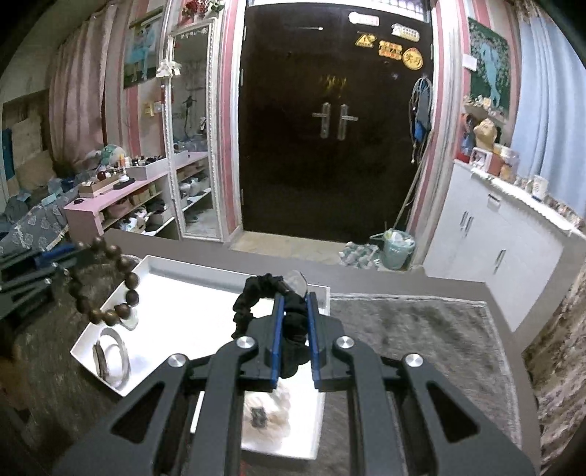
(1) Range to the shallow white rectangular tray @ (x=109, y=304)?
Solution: Approximately 257 millimetres.
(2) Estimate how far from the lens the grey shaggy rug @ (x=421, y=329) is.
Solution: That's 297 millimetres.
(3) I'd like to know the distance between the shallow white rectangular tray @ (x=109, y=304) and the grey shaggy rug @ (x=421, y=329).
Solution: Somewhere around 494 millimetres.
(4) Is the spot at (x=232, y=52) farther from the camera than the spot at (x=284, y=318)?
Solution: yes
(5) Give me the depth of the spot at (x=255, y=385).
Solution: Approximately 63 millimetres.
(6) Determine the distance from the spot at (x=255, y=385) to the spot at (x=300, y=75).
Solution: Looks like 1755 millimetres.
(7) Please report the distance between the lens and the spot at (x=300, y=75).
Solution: About 1305 millimetres.
